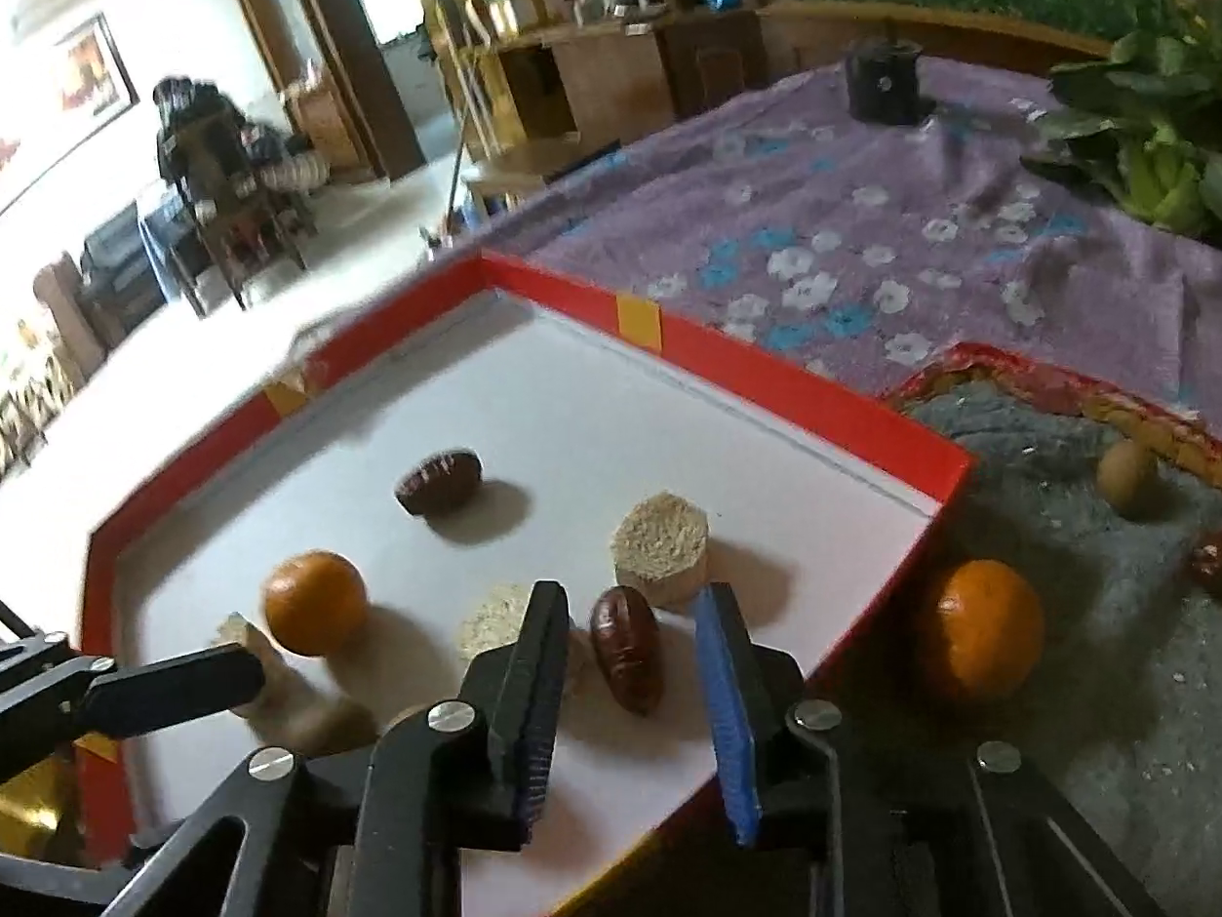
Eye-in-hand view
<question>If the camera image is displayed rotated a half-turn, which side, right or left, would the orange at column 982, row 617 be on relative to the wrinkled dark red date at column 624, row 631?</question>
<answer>left</answer>
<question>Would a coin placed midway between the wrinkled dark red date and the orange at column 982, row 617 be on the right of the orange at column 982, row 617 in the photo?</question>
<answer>no</answer>
